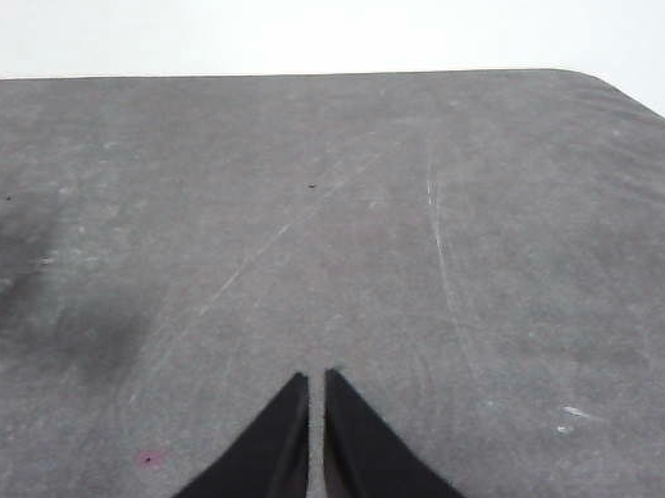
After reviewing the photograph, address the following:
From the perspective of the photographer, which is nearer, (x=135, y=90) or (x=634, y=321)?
(x=634, y=321)

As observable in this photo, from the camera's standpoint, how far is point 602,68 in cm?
72.5

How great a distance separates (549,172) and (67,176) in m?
0.39

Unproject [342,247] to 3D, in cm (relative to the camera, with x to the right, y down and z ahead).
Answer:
(0.7, -0.1, 38.1)

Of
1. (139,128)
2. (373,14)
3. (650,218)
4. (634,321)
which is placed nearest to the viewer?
(634,321)

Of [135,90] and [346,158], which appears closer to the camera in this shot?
[346,158]

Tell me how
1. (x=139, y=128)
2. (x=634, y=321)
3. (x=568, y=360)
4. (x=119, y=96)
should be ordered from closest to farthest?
1. (x=568, y=360)
2. (x=634, y=321)
3. (x=139, y=128)
4. (x=119, y=96)

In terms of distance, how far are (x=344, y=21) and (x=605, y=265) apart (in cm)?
42.5

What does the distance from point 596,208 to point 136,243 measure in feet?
1.09

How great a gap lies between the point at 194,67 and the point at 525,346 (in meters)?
0.52

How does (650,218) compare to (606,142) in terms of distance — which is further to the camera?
(606,142)

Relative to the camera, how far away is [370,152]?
1.672ft

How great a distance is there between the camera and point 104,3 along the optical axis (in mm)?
621

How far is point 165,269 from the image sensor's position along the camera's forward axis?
0.35 m

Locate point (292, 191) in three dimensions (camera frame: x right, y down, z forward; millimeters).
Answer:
(-31, -45, 444)

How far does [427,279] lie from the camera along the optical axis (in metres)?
0.36

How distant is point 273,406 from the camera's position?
0.10 m

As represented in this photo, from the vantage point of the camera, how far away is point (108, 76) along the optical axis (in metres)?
0.66

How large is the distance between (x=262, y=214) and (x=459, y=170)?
0.18 m

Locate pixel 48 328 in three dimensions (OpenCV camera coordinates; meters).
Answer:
(-0.152, 0.042, 0.305)

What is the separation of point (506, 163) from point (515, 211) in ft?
0.28

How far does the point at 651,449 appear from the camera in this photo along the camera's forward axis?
0.26m

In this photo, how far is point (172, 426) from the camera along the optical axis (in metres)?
0.26
